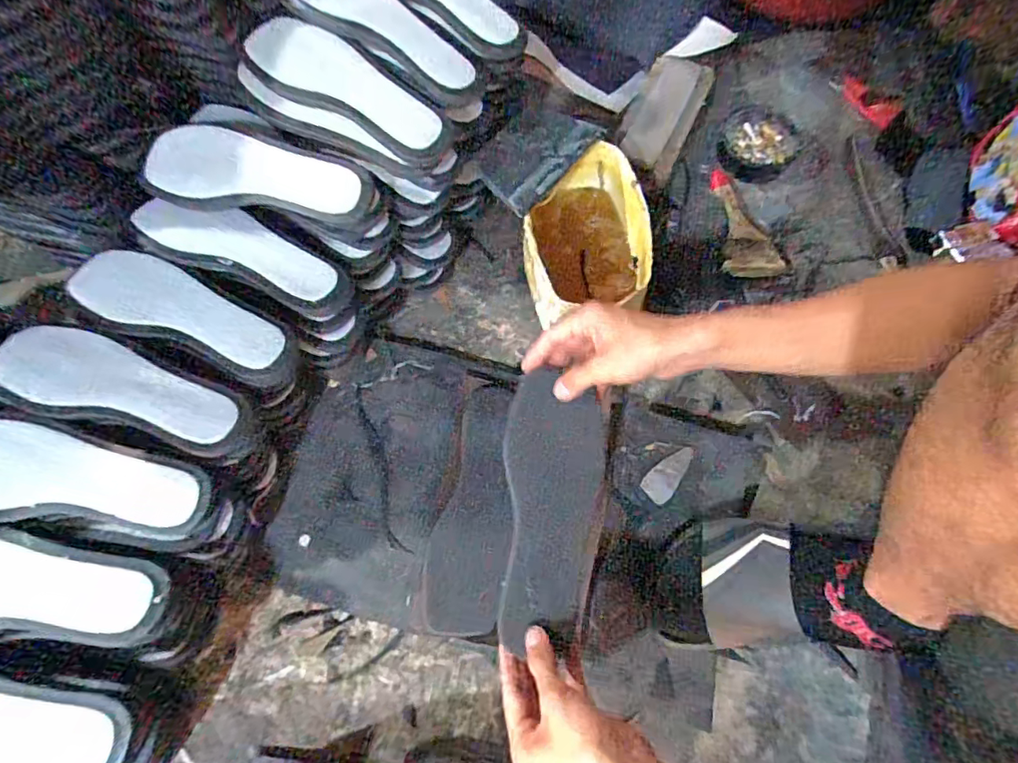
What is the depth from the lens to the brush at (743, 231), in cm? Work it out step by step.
Opposite edges: (711, 172), (780, 275)
Real span parallel to the image plane: about 15.8 cm
Span in pixels = sqrt((780 - 711)^2 + (275 - 172)^2) = 124 px
Focal length: about 510 px
Depth = focal length * real span / span in pixels = 510 * 15.8 / 124 = 65.0 cm
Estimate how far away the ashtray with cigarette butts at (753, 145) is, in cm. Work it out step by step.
Opposite edges: (717, 144), (800, 144)
Real span parallel to the image plane: about 11.2 cm
Span in pixels = 800 - 717 = 83 px
Depth = focal length * real span / span in pixels = 510 * 11.2 / 83 = 68.8 cm
